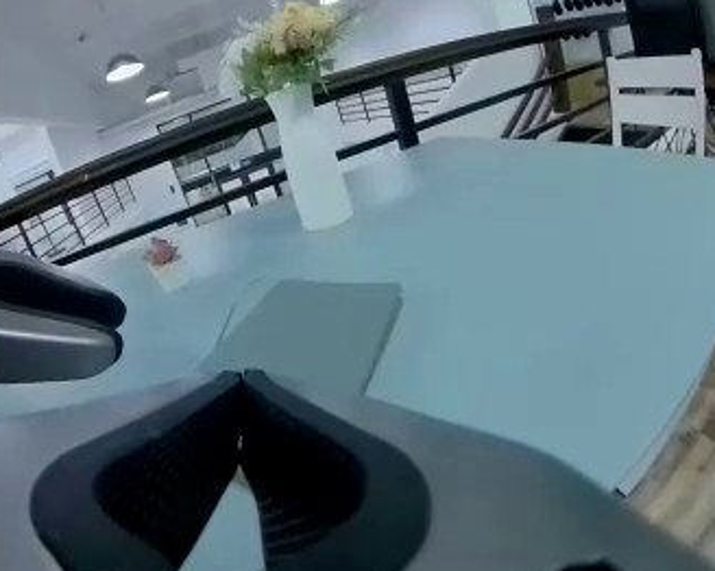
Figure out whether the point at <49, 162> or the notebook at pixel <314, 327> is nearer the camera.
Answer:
the notebook at pixel <314, 327>
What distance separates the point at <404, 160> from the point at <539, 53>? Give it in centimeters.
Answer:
347.9 centimeters
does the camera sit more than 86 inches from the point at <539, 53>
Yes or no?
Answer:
yes
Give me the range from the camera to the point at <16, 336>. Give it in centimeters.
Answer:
9.7 centimeters
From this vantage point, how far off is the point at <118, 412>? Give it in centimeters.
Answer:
6.6 centimeters
